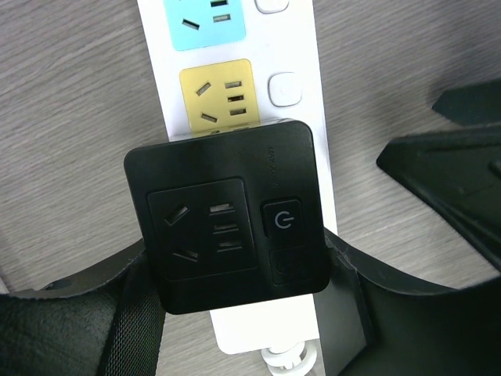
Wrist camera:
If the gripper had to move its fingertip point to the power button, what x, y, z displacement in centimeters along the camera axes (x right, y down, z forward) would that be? (1.4, -1.0, -5.1)
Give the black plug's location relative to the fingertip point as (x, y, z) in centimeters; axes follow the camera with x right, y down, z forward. (-0.4, -1.4, -5.2)
